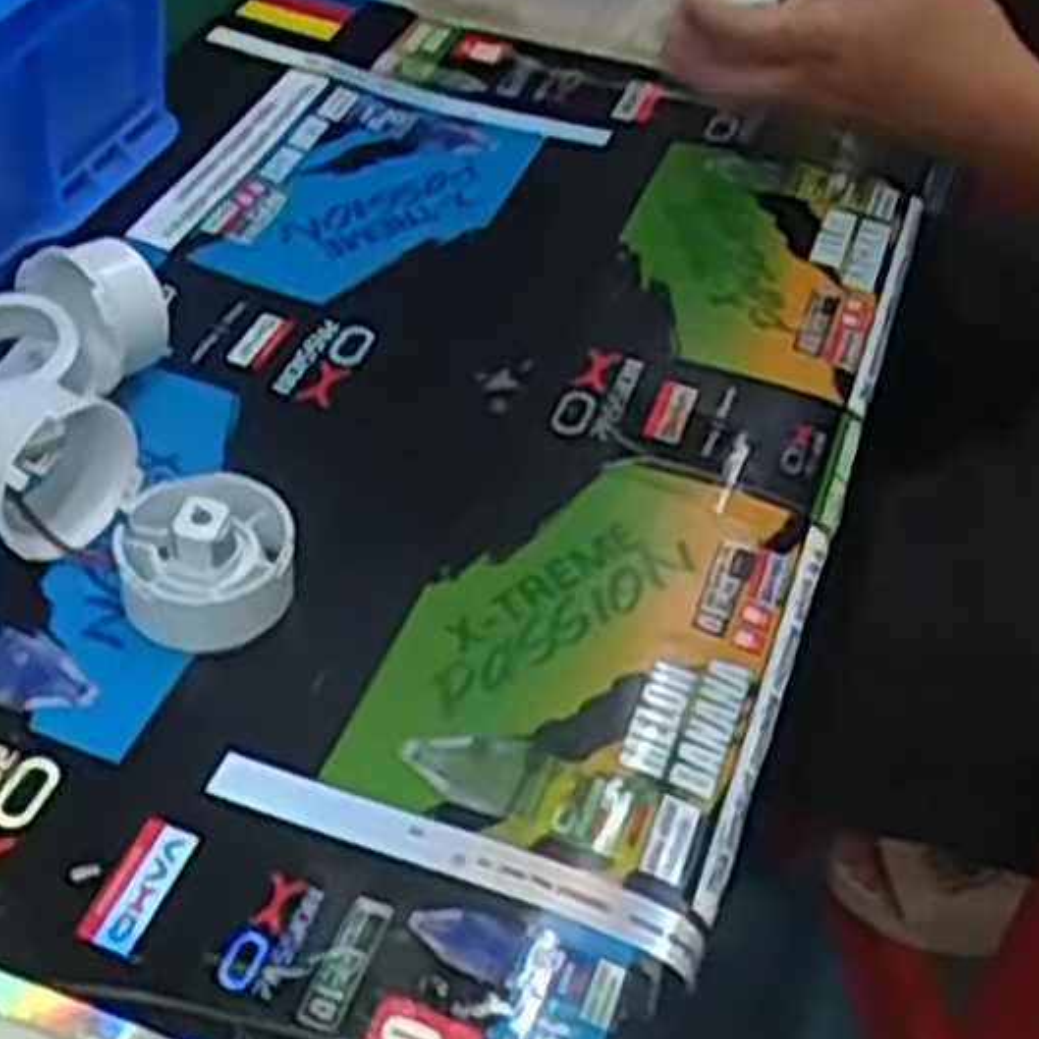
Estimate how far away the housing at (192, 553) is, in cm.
48.4
